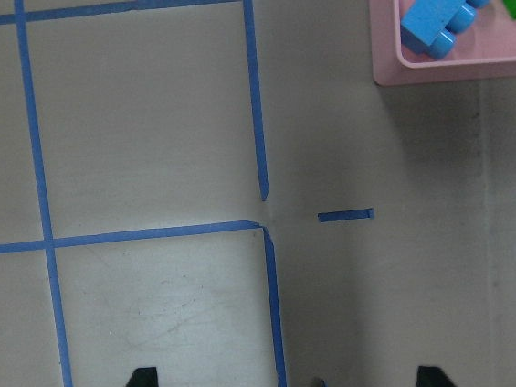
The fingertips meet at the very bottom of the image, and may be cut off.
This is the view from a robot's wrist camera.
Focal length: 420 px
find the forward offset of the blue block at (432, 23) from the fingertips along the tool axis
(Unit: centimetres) 28.0 centimetres
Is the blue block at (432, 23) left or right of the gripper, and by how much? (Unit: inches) right 6.1 inches
